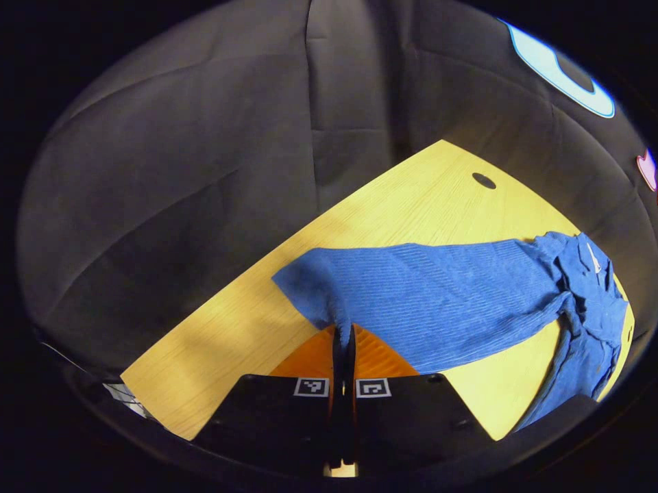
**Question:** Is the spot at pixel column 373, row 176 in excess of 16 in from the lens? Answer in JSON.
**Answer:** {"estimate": true}

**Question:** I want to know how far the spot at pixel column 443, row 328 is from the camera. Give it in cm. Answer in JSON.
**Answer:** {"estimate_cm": 16.1}

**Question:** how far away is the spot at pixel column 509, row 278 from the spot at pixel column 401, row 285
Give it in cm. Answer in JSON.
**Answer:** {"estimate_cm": 15.0}

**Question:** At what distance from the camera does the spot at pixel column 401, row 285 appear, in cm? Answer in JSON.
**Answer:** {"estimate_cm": 18.8}

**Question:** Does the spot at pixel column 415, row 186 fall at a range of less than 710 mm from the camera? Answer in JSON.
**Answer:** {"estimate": true}

